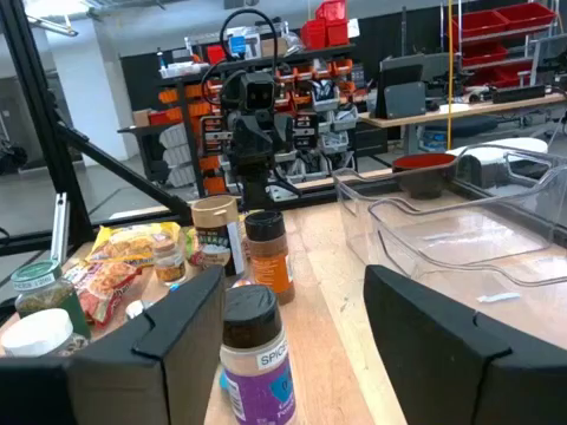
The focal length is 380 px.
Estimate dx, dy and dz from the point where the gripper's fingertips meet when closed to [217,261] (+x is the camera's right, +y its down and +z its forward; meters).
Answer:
(-0.088, 0.043, 0.377)

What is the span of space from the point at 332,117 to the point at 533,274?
2026 mm

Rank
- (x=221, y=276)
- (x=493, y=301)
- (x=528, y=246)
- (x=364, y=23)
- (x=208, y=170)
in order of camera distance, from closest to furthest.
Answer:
1. (x=221, y=276)
2. (x=493, y=301)
3. (x=528, y=246)
4. (x=208, y=170)
5. (x=364, y=23)

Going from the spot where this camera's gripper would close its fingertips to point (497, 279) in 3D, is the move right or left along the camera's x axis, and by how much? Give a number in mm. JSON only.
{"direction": "right", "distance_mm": 239}

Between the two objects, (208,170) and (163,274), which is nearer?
(163,274)

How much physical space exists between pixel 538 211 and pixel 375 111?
2.090 meters

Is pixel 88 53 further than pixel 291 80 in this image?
Yes

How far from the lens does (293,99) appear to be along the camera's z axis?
7.787 ft

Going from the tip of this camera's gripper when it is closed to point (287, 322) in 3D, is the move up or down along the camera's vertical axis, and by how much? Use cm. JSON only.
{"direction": "down", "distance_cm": 10.0}

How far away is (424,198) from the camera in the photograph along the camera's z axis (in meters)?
0.717

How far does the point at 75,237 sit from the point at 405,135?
2.472m

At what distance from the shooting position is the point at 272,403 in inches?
10.25

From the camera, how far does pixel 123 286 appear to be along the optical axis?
49.0 centimetres

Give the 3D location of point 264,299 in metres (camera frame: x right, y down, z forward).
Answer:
(-0.014, 0.059, 0.256)

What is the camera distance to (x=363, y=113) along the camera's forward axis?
8.783 ft

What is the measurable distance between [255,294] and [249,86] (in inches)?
15.57

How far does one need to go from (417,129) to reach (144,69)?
3.098 meters

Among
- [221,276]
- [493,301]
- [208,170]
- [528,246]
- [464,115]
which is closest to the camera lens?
[221,276]

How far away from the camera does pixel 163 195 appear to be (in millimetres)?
743

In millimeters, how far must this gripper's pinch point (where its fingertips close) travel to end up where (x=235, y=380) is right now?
179

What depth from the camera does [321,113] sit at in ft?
7.782

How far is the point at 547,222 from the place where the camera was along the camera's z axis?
51.5cm

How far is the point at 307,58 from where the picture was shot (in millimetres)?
2298

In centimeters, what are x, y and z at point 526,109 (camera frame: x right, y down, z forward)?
(148.8, -63.6, 243.9)

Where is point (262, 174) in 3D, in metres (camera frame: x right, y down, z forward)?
(-0.043, -0.076, 0.755)

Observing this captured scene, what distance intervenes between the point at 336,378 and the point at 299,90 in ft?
7.326

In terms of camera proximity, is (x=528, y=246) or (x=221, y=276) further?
(x=528, y=246)
